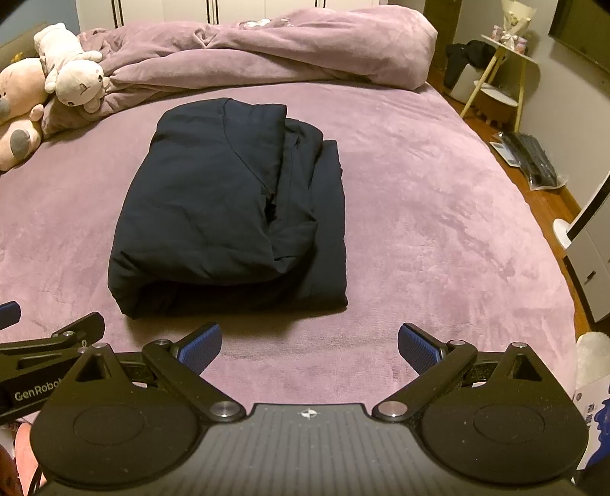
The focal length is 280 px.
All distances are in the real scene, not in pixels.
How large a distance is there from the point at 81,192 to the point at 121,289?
40.0 cm

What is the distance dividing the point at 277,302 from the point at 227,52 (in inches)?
29.94

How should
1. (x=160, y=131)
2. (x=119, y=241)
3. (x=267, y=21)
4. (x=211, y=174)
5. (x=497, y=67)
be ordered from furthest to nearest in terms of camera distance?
(x=497, y=67)
(x=267, y=21)
(x=160, y=131)
(x=211, y=174)
(x=119, y=241)

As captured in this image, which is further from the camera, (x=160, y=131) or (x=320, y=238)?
(x=160, y=131)

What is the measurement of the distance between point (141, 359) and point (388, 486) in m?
0.082

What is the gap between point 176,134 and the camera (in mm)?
338

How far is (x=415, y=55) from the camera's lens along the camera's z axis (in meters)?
0.617

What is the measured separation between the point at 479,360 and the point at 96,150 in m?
0.826

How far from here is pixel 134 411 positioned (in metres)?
0.048

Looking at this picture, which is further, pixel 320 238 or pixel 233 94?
pixel 233 94

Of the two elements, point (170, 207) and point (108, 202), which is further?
point (108, 202)

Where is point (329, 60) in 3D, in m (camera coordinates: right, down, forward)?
(0.059, -0.555, 0.651)

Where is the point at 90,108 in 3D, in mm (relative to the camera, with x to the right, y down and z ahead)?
(-695, -481, 607)

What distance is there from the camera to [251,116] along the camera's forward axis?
0.358 meters

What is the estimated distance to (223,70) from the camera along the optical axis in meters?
0.648

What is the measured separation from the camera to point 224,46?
0.644 meters

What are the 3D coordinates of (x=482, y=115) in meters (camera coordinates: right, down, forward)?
(1.439, -1.188, 1.792)

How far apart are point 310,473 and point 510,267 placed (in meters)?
0.428

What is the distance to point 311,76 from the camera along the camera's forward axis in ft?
2.300

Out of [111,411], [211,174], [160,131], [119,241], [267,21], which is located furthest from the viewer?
[267,21]

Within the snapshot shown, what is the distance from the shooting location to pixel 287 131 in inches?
15.77

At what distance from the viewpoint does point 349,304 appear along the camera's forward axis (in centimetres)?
32.0

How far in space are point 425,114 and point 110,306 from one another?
77.3cm
